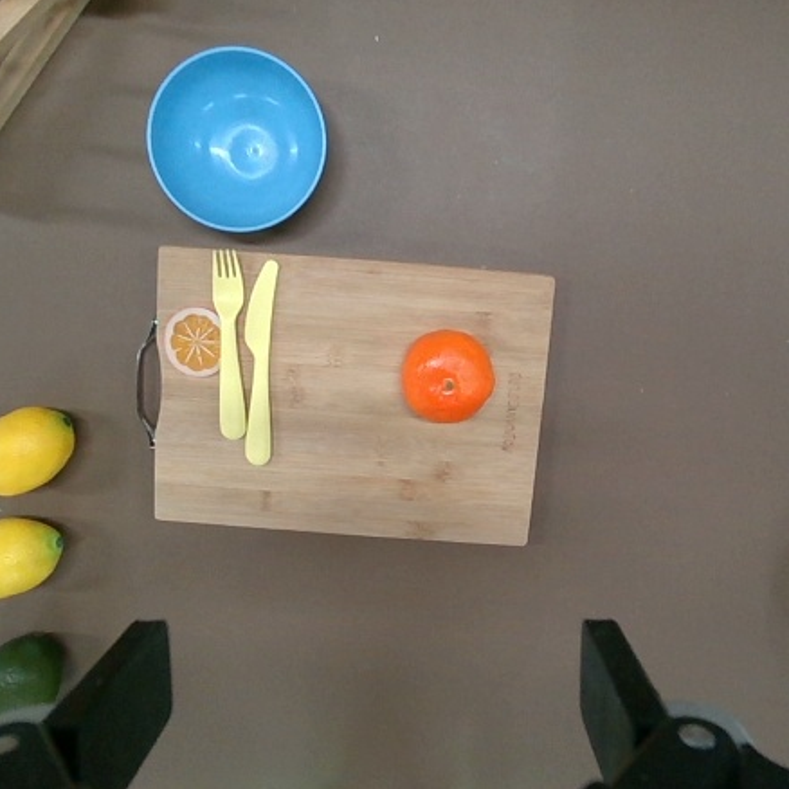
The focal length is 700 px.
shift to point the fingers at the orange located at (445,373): Right 2.8 cm; up 2.8 cm.
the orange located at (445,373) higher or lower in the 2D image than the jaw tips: Higher.
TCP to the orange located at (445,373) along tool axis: 37.6 cm.
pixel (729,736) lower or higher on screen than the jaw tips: Lower.
